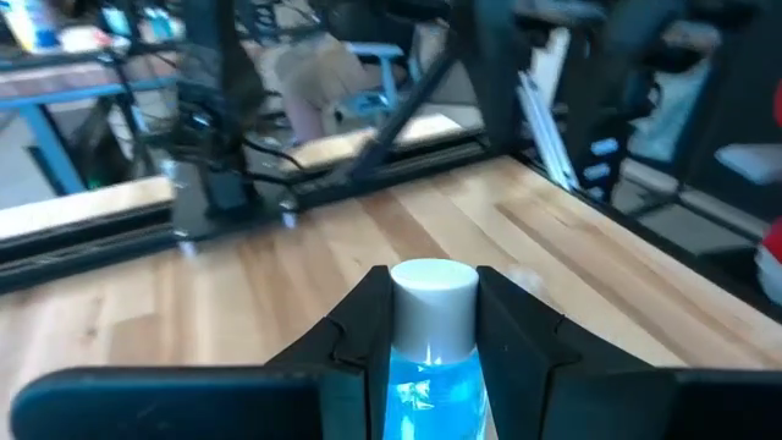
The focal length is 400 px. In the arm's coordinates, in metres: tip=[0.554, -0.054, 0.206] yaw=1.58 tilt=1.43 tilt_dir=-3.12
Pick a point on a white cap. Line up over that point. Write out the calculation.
White cap: pixel (435, 292)
Spot straight below the gripper: (430, 292)
Gap right in the image ~ 0.001 m
Gap up in the image ~ -0.018 m
Image right, in the arm's axes = (cos(yaw), sin(yaw)) = (cos(1.58), sin(1.58)) = (-0.009, 1.000)
Image up, in the arm's axes = (-sin(yaw), cos(yaw)) = (-1.000, -0.009)
Move = gap right * image right + gap up * image up = 0.001 * (-0.009, 1.000) + (-0.018) * (-1.000, -0.009) = (0.018, 0.001) m
Target = tip + move = (0.554, -0.054) + (0.018, 0.001) = (0.572, -0.053) m
Length of the move = sqrt(0.018**2 + 0.001**2) = 0.018 m
Lined up before moving (within 0.02 m)? 0.018 < 0.02, so yes
